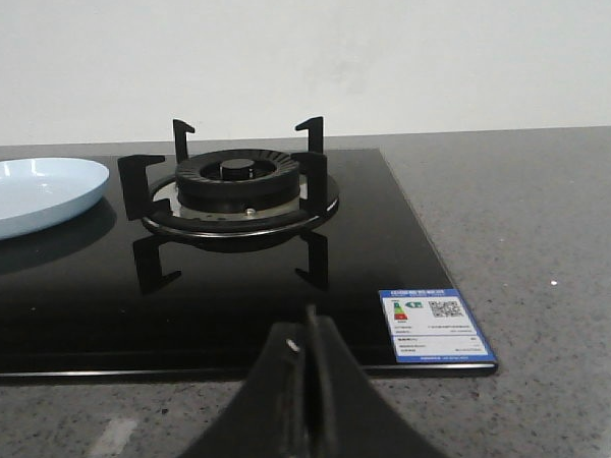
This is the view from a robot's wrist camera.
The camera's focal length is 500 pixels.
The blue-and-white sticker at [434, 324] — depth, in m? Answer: Roughly 0.265m.
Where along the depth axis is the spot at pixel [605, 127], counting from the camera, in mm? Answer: Maybe 701mm.
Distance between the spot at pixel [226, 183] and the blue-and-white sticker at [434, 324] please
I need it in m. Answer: Roughly 0.202m in a straight line.
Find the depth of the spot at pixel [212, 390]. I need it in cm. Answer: Approximately 23.4cm.
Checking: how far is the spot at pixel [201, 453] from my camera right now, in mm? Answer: I'd say 67mm.
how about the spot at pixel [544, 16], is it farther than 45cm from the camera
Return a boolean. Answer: true
